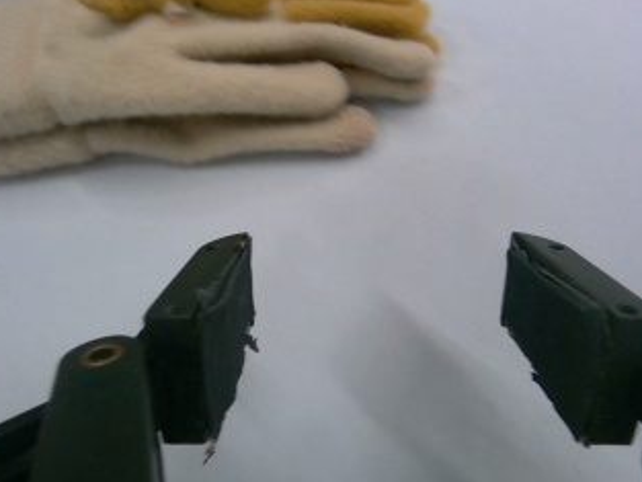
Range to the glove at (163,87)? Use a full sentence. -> The distance from the camera to the glove at (163,87) comes out to 0.15 meters.
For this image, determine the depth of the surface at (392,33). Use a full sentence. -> In this image, the depth of the surface at (392,33) is roughly 0.18 meters.
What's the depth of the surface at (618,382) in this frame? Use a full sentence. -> Relative to the camera, the surface at (618,382) sits at a depth of 0.07 meters.
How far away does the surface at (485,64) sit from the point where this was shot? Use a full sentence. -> The depth of the surface at (485,64) is 0.21 meters.
